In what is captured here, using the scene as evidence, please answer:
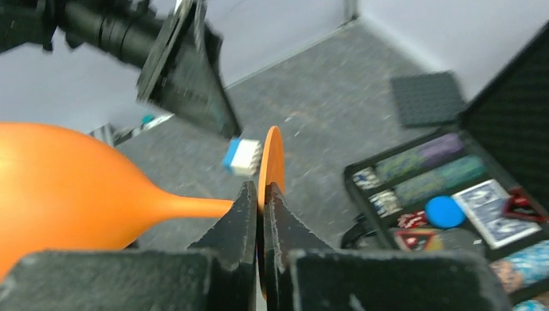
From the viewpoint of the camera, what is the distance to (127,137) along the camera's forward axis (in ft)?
2.773

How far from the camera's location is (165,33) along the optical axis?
28.8 centimetres

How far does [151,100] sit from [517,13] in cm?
59.4

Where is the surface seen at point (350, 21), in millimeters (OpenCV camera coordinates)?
(213, -375, 958)

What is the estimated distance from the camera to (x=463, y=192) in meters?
0.523

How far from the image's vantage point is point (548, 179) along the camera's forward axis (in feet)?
1.627

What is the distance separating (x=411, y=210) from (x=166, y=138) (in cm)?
54.9

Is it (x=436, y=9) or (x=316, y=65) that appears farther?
(x=316, y=65)

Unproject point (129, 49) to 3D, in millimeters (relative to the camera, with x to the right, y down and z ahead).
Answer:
(-140, -103, 325)

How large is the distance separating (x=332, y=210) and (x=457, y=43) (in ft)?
1.396

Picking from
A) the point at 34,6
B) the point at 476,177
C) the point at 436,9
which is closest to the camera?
the point at 34,6

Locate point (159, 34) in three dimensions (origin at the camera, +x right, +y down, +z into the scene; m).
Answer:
(-0.100, -0.105, 0.295)

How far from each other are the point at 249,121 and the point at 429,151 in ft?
1.250

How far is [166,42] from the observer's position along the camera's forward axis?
11.18 inches

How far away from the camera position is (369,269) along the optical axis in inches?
1.32

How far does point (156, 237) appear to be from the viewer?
645mm

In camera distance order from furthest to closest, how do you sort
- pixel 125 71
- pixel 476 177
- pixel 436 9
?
pixel 125 71 > pixel 436 9 > pixel 476 177

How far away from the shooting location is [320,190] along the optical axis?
639mm

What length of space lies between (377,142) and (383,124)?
4.9cm

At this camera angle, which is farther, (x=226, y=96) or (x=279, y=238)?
(x=226, y=96)

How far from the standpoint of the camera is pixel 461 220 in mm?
500

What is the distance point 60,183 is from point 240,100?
697 millimetres

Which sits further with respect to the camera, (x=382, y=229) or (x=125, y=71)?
(x=125, y=71)
